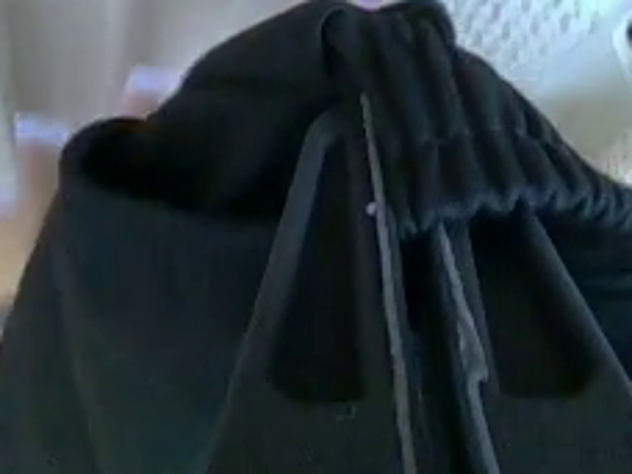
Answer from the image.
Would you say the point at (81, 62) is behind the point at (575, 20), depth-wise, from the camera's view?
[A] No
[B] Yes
[A] No
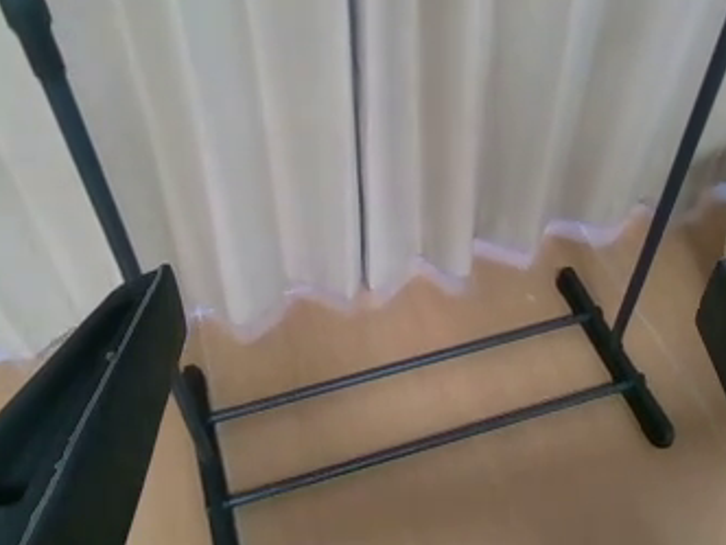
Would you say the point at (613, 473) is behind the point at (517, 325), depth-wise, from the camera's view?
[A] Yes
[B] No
[B] No
